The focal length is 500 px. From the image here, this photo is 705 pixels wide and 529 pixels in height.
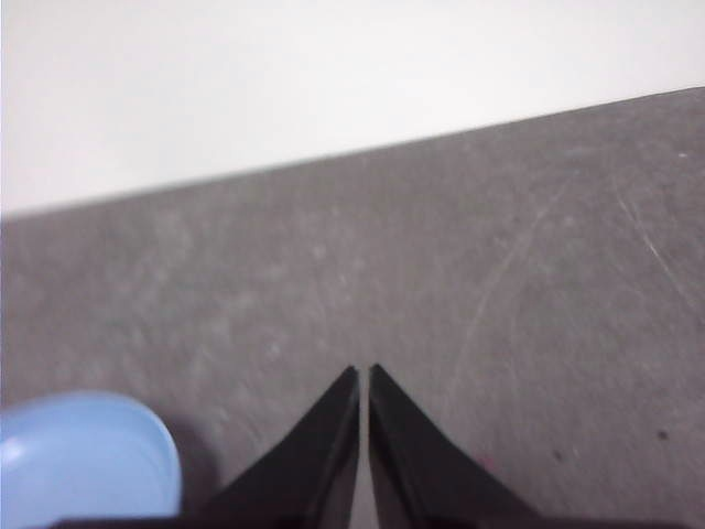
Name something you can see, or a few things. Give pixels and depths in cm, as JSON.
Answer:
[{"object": "blue plate", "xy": [84, 457], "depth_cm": 29.7}]

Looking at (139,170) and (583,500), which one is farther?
(139,170)

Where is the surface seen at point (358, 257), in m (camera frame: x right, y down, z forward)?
(-0.003, -0.005, 0.452)

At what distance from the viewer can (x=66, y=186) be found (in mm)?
712

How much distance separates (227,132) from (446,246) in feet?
1.274

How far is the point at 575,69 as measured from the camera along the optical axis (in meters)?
0.656

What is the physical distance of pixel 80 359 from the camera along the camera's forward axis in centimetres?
39.1

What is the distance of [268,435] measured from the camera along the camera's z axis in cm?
29.3

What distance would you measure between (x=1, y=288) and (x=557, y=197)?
1.897 ft

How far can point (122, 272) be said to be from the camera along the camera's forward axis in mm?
507

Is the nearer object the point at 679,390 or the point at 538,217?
the point at 679,390

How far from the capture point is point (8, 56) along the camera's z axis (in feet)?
2.034

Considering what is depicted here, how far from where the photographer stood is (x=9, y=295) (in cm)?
50.6

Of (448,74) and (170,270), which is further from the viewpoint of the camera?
(448,74)

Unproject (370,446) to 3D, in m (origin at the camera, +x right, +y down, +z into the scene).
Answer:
(0.002, 0.041, 0.112)

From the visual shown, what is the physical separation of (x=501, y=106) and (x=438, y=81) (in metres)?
0.095

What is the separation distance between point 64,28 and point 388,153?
16.87 inches

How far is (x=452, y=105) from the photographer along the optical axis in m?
0.674
